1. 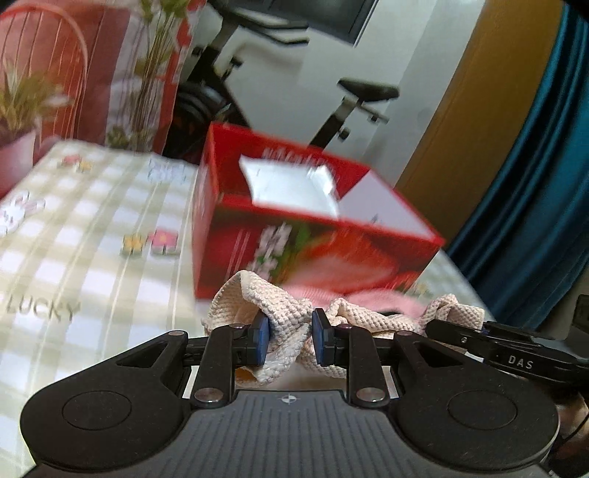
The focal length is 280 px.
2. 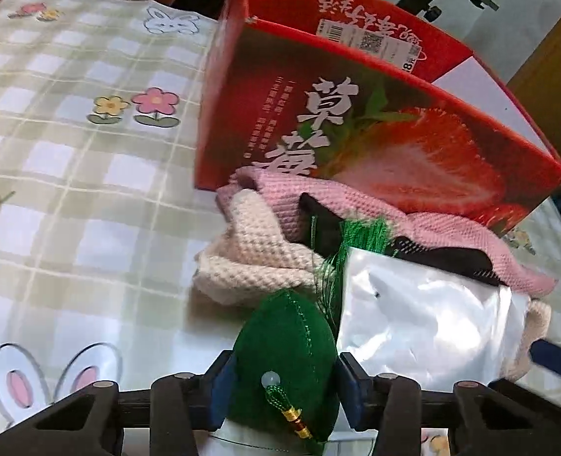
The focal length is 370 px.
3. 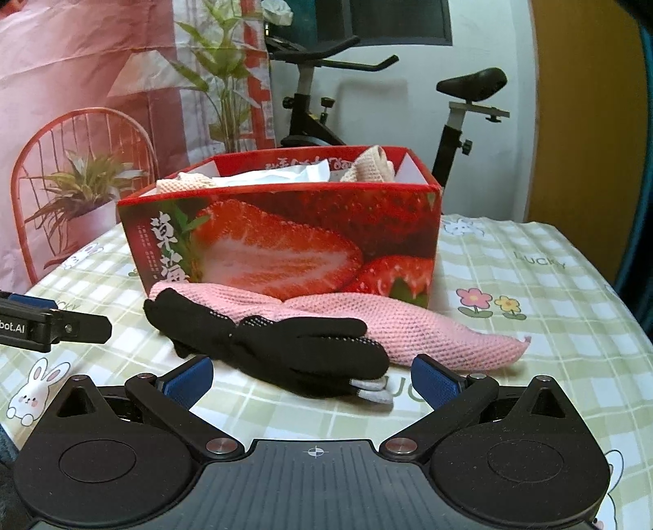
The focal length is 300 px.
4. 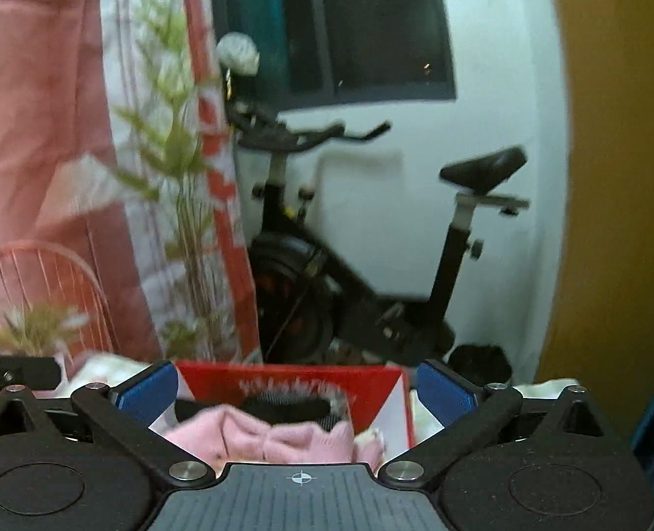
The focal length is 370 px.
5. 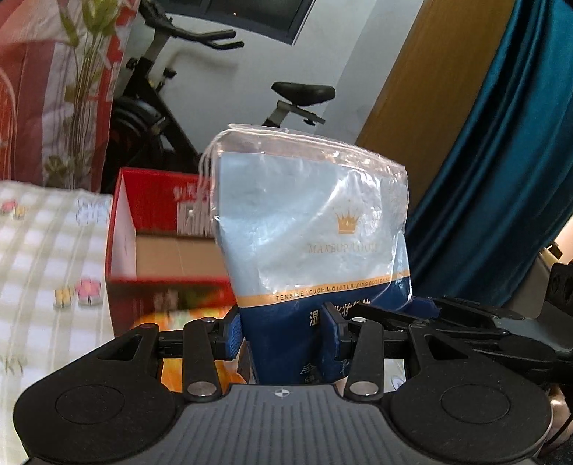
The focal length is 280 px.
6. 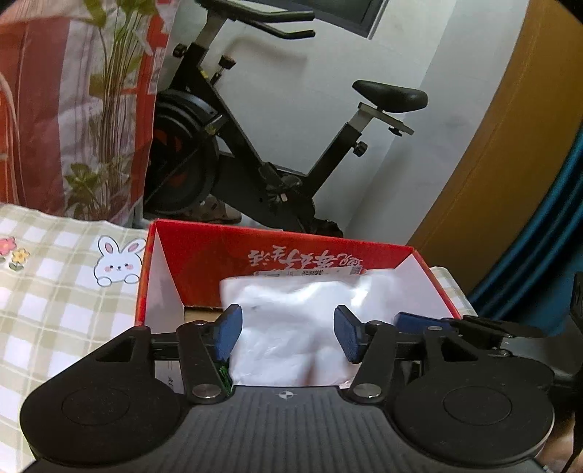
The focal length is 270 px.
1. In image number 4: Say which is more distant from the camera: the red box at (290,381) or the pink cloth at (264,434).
The red box
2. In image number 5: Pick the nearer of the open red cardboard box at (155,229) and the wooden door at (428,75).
The open red cardboard box
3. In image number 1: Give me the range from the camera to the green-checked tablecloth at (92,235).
28.0 cm
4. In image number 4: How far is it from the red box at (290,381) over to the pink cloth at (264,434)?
9.8 cm
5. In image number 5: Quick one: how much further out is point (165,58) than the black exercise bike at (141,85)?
18.4 cm
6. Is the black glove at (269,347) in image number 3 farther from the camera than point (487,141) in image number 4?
Nope
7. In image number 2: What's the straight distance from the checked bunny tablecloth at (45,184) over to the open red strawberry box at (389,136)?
22.9 cm
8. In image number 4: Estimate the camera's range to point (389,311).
97.0 cm
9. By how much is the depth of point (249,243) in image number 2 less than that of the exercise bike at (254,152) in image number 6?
73.8 cm
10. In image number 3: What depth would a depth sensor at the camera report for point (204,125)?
78.4 cm
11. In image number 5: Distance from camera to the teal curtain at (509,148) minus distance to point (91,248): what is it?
23.0 cm
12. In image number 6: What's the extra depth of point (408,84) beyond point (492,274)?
24.8 cm
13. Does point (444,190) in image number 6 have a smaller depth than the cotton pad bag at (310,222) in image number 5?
Nope
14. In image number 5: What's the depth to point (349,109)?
106.0 cm
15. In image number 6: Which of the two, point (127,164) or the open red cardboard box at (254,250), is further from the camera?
Point (127,164)
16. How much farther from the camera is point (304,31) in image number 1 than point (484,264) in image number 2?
74.6 cm
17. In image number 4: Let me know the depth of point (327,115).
130.3 cm
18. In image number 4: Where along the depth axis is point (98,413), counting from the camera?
6.6 cm
